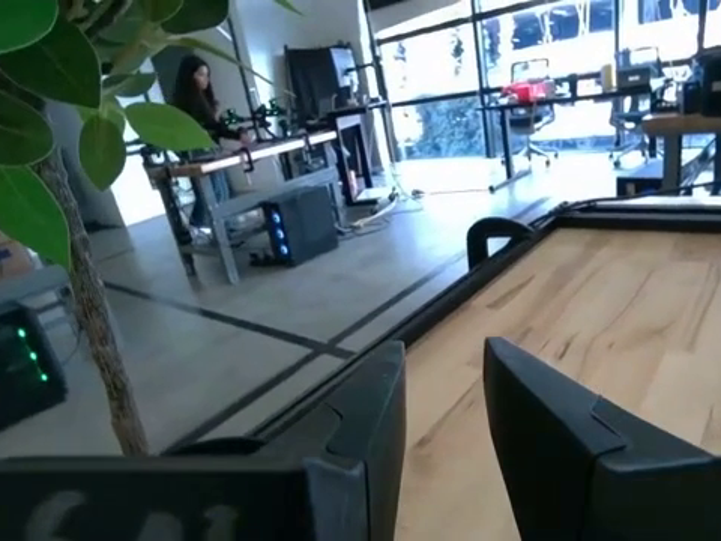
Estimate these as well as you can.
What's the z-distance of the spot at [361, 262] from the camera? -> The spot at [361, 262] sits about 3.56 meters away.
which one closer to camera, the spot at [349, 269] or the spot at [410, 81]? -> The spot at [349, 269], by the look of it.
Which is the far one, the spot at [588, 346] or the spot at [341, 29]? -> I think the spot at [341, 29].
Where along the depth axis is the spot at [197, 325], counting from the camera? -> Close to 3.01 meters.
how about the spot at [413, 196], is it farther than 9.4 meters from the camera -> no
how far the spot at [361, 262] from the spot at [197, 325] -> About 1.20 meters, straight-line.
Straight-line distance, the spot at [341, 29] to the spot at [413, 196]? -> It comes to 1.83 meters.
